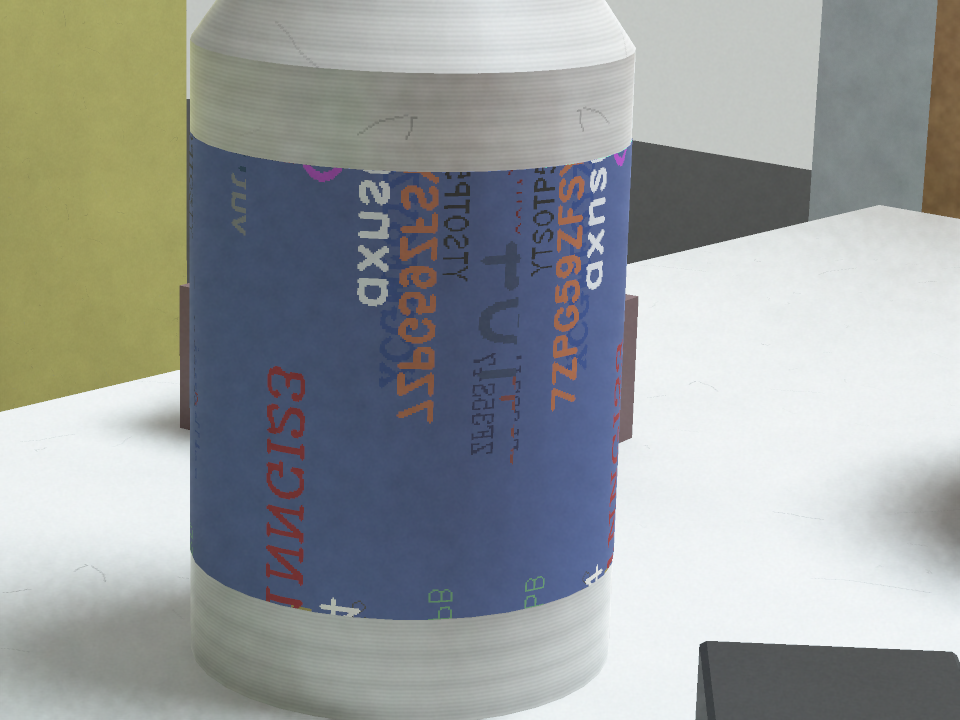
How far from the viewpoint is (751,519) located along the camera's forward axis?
0.420 meters

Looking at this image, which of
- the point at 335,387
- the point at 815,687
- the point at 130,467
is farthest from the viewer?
the point at 130,467

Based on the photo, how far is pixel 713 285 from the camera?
1.945 ft

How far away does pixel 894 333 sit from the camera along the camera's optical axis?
1.809ft

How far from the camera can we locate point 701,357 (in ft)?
1.724

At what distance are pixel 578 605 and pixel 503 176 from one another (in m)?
0.064

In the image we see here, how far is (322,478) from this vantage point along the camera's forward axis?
323mm

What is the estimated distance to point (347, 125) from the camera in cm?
31.1

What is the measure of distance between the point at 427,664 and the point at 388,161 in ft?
0.225

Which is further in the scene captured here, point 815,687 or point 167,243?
point 167,243

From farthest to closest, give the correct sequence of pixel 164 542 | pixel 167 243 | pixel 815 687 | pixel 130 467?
pixel 167 243 → pixel 130 467 → pixel 164 542 → pixel 815 687

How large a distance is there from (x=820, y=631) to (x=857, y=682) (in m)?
0.080

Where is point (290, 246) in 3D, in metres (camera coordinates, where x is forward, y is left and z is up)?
(0.318, 0.025, 0.015)

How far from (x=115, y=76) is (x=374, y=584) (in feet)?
1.890

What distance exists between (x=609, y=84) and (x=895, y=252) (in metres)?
0.326

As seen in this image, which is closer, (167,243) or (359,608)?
(359,608)

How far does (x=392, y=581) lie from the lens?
0.325 metres

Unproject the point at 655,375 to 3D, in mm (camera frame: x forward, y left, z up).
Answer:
(510, -37, -3)

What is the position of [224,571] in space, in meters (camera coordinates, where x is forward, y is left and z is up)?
(0.337, 0.035, -0.029)

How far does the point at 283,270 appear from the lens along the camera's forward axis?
1.046 ft

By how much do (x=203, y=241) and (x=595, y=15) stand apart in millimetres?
61

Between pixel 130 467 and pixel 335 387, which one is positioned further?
pixel 130 467

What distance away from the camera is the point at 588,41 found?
32.1 cm
